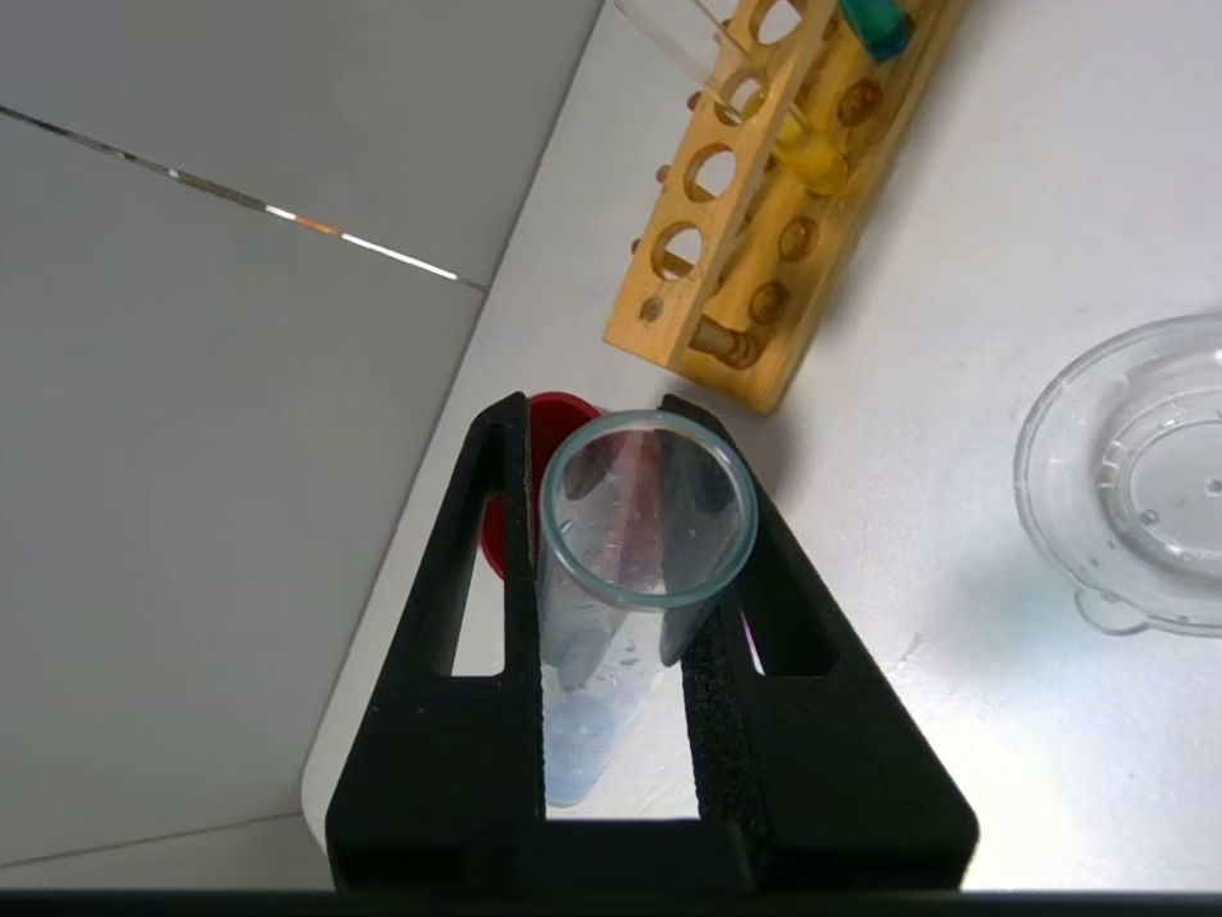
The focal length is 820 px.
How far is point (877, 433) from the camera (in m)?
0.326
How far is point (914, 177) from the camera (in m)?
0.330
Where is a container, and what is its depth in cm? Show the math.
Pixel: (1029, 508)
Edges: (1179, 317), (1179, 633)
Apparent span = 633 - 317 = 316 px
True span: about 9.8 cm
Depth = focal length * true span / apparent span = 820 * 9.8 / 316 = 25.4 cm
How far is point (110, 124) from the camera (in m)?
0.353
